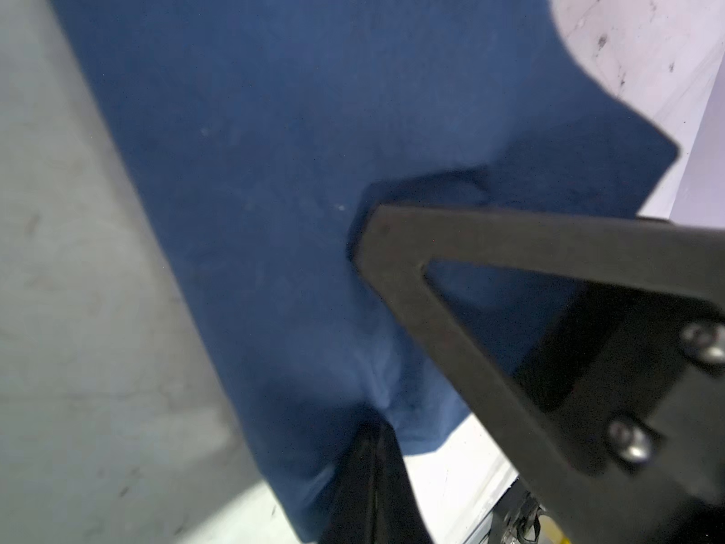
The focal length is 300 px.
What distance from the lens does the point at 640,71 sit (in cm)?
17.4

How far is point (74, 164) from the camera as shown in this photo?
0.049 meters

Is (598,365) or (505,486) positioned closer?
(598,365)

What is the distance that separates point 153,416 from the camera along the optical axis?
68mm

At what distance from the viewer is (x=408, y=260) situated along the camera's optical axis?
6.4 cm

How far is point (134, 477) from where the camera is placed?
7.0 centimetres

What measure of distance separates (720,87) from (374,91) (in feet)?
1.754

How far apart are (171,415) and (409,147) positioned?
0.075 meters

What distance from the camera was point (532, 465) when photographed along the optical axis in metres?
0.061

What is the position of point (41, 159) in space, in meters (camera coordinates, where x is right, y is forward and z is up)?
(-0.046, 0.047, 0.015)

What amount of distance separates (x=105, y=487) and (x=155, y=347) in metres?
0.030

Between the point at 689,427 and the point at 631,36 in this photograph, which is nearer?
the point at 689,427

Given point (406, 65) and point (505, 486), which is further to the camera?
point (505, 486)

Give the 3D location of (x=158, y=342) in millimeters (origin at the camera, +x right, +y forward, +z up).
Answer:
(-41, 64, -13)

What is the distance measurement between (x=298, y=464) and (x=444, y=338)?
2.10 inches

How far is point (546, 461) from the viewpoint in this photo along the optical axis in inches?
2.37

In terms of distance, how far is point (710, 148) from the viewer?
14.09 inches

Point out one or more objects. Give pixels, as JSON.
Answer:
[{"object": "rolled navy-blue paper napkin", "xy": [281, 188]}]
